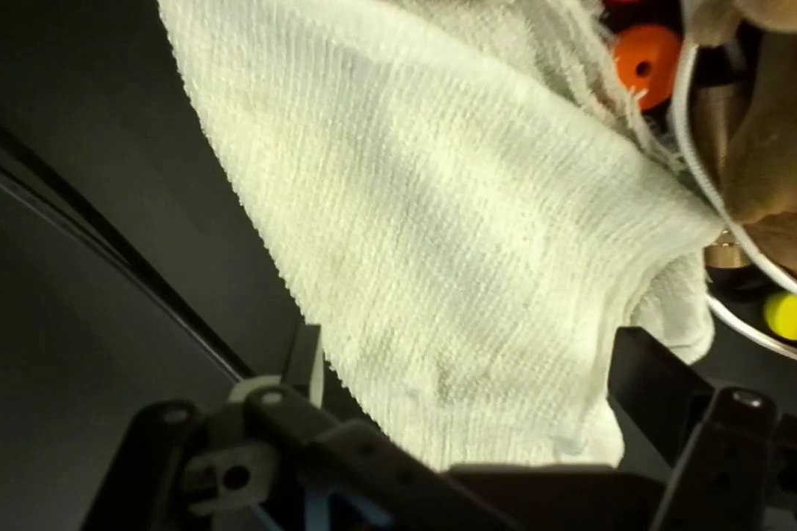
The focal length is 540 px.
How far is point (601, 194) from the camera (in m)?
0.242
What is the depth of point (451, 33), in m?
0.224
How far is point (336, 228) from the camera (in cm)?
26.3
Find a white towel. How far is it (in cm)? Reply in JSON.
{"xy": [424, 130], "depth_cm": 23.3}
